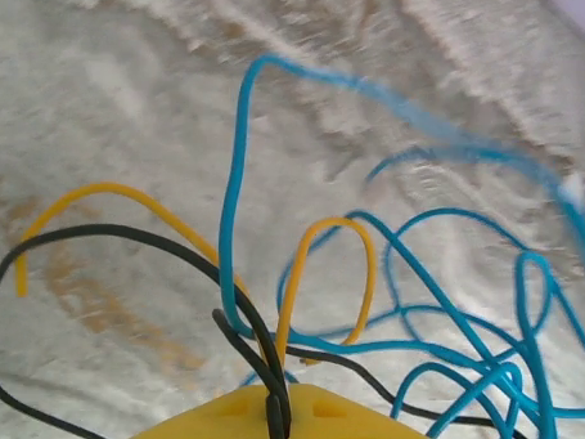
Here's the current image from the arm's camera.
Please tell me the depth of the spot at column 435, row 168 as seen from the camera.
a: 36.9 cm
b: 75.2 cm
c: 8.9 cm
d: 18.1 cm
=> d
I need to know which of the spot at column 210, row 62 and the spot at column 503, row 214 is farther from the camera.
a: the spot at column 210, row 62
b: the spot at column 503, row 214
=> b
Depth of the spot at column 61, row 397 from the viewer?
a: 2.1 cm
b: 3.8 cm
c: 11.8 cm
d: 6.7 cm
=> c
